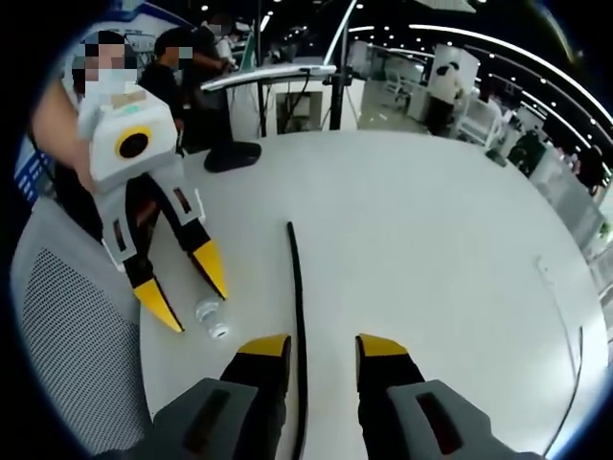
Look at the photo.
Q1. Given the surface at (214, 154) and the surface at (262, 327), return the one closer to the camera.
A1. The surface at (262, 327).

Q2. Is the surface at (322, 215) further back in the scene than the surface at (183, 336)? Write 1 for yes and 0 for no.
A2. 1

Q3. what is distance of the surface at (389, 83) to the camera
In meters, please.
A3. Around 3.401 metres.

